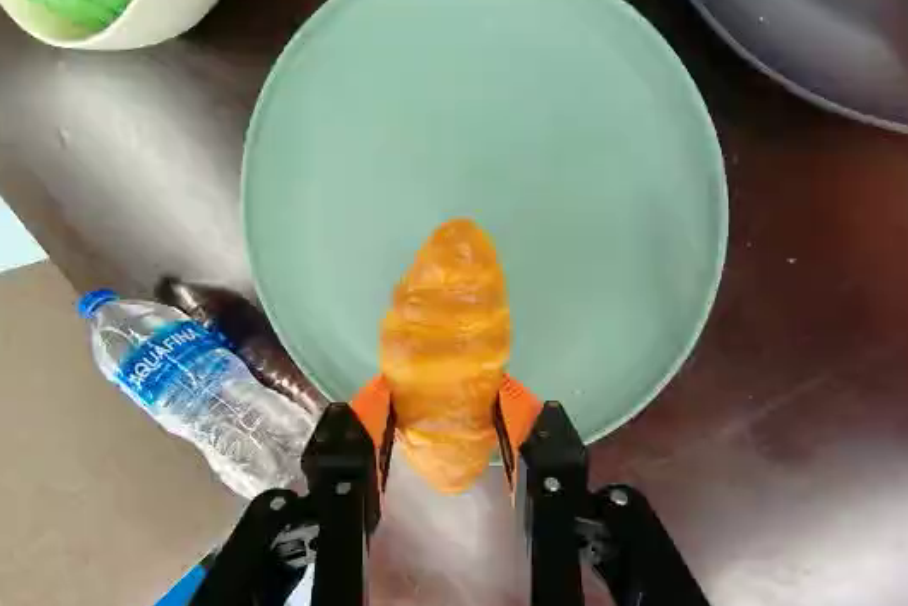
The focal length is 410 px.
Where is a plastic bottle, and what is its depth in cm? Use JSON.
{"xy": [156, 351], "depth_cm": 27.2}
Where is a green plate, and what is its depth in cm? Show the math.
Pixel: (483, 84)
Opposite edges: (247, 145), (726, 226)
Apparent size = √((726 − 247)² + (226 − 145)²) = 486 px
Actual size ≈ 24.6 cm
Distance from the camera = focal length × actual size / apparent size = 410 × 24.6 / 486 = 20.8 cm
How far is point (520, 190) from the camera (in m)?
0.204
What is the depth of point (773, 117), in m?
0.166
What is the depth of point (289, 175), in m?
0.240
